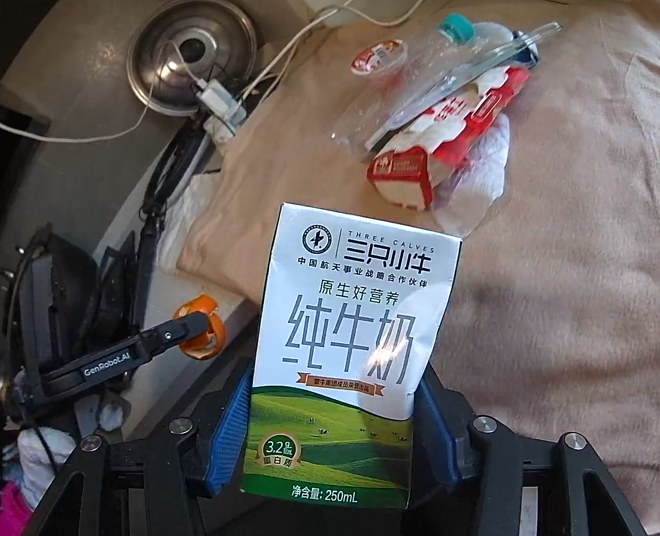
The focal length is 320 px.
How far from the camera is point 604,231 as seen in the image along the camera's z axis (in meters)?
0.141

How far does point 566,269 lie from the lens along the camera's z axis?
14.9cm

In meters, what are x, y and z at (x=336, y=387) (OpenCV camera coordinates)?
(0.002, 0.038, 0.098)

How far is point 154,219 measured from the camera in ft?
1.742

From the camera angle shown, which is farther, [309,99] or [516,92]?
[309,99]

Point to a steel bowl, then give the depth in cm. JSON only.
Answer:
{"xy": [190, 62], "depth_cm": 54.6}

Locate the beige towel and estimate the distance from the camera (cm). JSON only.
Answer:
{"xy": [601, 245], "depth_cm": 14.0}

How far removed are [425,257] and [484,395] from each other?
111 millimetres

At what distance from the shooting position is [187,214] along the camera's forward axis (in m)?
0.506

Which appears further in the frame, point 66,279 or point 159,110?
point 159,110

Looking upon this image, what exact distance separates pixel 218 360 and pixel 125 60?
68.6cm

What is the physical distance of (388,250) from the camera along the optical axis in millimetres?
95

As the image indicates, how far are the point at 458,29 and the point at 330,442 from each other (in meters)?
0.338

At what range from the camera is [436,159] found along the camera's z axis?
0.188 metres

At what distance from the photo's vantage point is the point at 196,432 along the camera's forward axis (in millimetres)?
70

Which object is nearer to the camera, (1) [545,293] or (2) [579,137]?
(1) [545,293]

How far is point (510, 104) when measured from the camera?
0.732 ft

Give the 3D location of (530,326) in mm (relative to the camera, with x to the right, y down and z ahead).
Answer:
(111, 31, 151)

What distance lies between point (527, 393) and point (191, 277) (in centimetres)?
40.9
